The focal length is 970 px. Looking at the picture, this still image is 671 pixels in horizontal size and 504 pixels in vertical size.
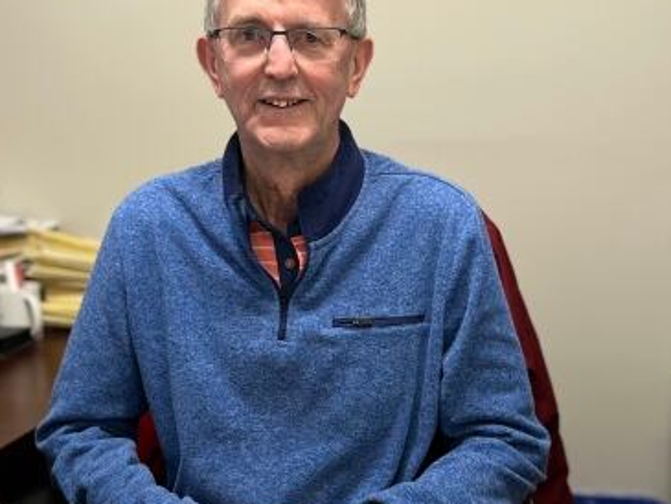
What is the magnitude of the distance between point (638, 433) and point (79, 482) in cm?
136

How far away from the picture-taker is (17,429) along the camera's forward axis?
1531 millimetres

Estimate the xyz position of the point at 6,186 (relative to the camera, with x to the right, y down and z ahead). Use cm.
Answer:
(-81, -16, 243)

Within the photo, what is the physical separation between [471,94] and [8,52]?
1.12 m

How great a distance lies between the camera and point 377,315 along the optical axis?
51.3 inches

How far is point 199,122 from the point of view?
2.30 m

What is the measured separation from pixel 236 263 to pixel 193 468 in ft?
0.94

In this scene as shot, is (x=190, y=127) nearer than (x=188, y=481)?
No

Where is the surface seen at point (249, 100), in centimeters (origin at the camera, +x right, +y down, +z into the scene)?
(-12, -20, 131)

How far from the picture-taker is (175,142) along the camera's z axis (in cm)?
232

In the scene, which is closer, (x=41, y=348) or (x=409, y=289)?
(x=409, y=289)

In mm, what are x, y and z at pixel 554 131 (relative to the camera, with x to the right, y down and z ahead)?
(475, -261, 2115)

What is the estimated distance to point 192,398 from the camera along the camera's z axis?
1321 millimetres

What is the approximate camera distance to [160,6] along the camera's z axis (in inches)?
89.7

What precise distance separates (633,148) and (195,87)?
3.28ft

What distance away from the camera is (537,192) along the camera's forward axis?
2.15 metres

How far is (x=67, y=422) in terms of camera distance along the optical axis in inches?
53.6

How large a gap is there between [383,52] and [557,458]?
99 cm

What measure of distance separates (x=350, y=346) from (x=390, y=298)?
0.08 meters

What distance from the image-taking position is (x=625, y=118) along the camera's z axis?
208cm

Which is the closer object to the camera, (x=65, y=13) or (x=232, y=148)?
(x=232, y=148)
